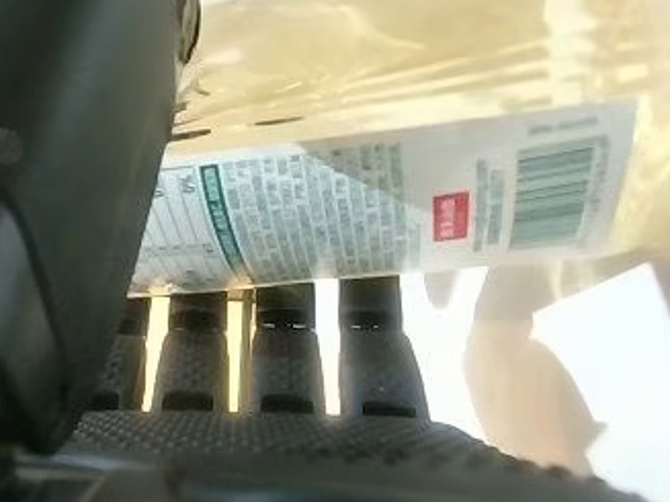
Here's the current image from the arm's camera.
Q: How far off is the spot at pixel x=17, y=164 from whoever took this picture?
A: 0.049m.
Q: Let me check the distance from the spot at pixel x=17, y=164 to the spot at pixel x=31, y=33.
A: That's roughly 0.014m.
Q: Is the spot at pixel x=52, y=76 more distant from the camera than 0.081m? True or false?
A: false
